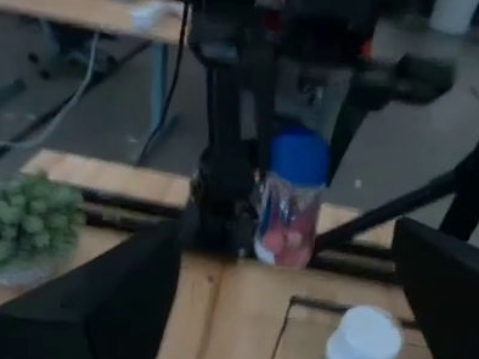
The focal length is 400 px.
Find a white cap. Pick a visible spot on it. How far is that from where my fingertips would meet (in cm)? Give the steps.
Where the fingertips would meet: pixel (295, 239), depth ≈ 11.0 cm
White cap: pixel (366, 341), depth ≈ 27.5 cm
Forward = object depth - fingertip depth = 27.5 - 11.0 = 16.5 cm
Right of the fingertips ≈ 6.5 cm
Down from the fingertips ≈ 10.1 cm
Total distance = √(forward² + right² + down²) = √(16.5² + 6.5² + 10.1²) = 20.4 cm
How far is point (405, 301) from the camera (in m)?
0.63
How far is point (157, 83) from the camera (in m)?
2.46
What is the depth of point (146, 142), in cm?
253.8
